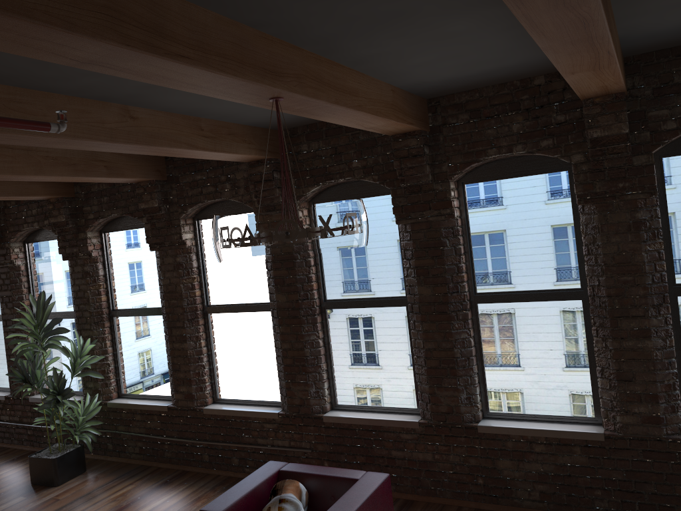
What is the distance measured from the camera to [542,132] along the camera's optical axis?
14.5 feet

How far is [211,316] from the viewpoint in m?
6.32

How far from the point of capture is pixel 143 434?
662cm

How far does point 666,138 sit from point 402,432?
3.14 metres

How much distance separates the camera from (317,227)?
8.85 ft

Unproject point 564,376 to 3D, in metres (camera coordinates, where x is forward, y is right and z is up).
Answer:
(4.65, 1.77, -1.17)

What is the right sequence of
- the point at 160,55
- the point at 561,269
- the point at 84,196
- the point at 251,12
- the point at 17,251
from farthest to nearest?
the point at 17,251 > the point at 84,196 > the point at 561,269 > the point at 251,12 > the point at 160,55

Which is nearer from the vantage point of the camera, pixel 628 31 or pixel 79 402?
pixel 628 31

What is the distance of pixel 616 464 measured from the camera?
4.35 meters

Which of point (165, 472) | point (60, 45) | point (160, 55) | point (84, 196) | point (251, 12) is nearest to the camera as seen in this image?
point (60, 45)

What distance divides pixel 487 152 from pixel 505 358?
170cm

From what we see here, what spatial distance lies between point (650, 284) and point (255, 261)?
359 cm

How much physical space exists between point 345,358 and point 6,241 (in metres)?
4.91

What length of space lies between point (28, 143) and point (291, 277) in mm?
2704

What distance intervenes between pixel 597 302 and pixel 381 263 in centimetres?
184

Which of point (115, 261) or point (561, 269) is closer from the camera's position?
point (561, 269)

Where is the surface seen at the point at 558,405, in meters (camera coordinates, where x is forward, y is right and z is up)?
(4.69, 1.73, -1.41)

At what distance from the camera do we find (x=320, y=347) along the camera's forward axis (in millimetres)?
5594

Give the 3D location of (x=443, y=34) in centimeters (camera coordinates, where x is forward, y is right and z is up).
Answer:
(317, 55, 104)

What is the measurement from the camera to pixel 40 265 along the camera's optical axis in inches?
302

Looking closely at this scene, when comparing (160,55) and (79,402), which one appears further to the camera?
(79,402)

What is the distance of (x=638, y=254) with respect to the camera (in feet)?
13.8

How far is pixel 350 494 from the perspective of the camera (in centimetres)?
404
